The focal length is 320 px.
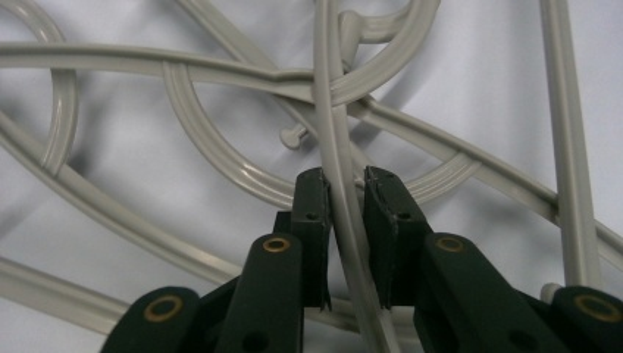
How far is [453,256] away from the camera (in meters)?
0.066

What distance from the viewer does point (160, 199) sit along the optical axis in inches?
5.20

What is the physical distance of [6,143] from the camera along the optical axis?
125mm

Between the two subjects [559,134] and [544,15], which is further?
[544,15]

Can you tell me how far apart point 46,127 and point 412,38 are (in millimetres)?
153

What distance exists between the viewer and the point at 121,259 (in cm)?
12.6

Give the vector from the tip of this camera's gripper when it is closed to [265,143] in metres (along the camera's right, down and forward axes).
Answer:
(-0.030, -0.022, 0.025)

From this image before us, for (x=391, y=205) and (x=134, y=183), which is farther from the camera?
(x=134, y=183)

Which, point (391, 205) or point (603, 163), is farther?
point (603, 163)

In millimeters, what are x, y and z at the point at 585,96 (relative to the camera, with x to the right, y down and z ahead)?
(126, -37, 146)

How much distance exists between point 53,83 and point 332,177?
4.90 inches

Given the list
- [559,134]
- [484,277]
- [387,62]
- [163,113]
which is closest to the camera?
[484,277]

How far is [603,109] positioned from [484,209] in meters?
0.076

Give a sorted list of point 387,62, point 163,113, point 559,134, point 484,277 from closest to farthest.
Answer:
point 484,277 < point 387,62 < point 559,134 < point 163,113

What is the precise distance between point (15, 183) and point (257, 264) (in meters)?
0.134

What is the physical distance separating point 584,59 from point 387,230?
0.150 metres

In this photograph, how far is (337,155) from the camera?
0.314 ft

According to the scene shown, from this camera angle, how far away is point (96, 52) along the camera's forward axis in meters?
0.120

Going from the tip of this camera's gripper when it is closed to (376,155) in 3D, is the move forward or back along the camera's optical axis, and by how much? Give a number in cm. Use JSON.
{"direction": "forward", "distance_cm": 2.5}

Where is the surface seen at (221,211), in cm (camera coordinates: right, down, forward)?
(-3.7, 1.4, 13.1)

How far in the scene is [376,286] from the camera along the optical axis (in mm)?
86

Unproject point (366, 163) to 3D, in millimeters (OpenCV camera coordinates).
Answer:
(19, -4, 109)

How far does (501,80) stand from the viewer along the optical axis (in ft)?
0.486

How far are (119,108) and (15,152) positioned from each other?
0.041 meters

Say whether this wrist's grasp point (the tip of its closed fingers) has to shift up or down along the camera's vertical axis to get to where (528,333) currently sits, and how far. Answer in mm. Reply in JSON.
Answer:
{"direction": "down", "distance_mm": 16}

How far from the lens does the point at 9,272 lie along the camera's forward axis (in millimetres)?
112

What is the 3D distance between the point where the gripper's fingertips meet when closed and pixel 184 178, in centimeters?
6.7
